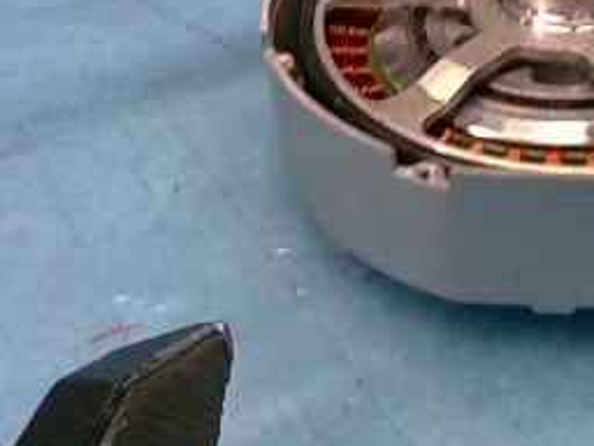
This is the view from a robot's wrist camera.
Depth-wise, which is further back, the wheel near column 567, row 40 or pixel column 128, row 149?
pixel column 128, row 149

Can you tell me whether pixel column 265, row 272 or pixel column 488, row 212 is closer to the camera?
pixel column 488, row 212

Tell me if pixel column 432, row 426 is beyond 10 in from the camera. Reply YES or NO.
NO

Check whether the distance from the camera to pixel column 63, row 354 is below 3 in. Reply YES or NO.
NO

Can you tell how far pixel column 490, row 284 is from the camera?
around 4.8 in

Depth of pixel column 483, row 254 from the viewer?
around 4.6 in

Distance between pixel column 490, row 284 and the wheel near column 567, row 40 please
around 1.6 in

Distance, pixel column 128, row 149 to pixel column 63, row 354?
around 1.9 in

